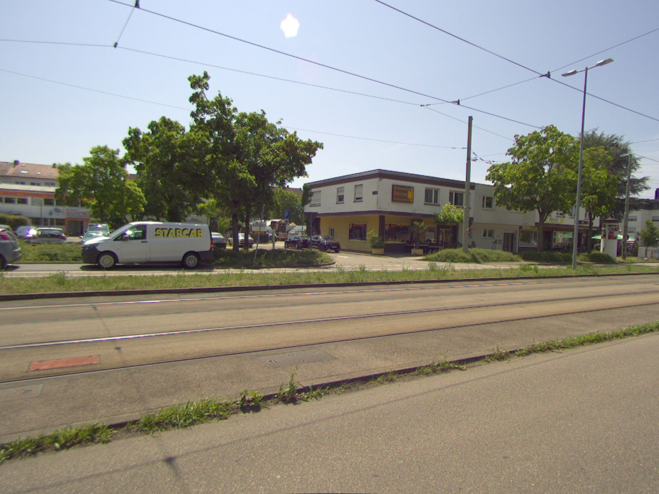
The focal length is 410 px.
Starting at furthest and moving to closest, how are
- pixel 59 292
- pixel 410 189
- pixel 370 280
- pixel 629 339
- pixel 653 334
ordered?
1. pixel 410 189
2. pixel 370 280
3. pixel 59 292
4. pixel 653 334
5. pixel 629 339

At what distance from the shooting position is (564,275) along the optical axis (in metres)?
17.8

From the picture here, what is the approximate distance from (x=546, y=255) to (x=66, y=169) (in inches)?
1706

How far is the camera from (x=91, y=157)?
126ft

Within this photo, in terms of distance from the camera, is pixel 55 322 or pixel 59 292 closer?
pixel 55 322

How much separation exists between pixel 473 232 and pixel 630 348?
39.0m

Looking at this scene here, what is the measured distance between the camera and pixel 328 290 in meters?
11.2

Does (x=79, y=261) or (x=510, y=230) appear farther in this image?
(x=510, y=230)

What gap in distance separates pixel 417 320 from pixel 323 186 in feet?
116

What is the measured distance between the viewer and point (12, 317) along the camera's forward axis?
708cm

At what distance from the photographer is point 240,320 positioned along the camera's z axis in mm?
7337

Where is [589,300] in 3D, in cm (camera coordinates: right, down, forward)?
(707, 139, 1090)

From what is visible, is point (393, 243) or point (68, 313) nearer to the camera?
point (68, 313)

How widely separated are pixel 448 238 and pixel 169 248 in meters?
26.0

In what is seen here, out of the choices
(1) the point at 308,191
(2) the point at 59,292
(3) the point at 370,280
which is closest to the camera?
(2) the point at 59,292

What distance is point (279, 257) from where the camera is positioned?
69.0 ft

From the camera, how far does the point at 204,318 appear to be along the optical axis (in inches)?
295

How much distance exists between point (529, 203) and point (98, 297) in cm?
3824

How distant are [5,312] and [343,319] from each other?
20.5 feet

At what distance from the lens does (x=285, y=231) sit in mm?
68789

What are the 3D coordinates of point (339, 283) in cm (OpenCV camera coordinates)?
(30, 107, 1227)

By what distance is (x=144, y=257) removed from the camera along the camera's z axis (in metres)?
16.9

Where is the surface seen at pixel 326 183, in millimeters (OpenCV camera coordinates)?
(-250, -6213, 41598)
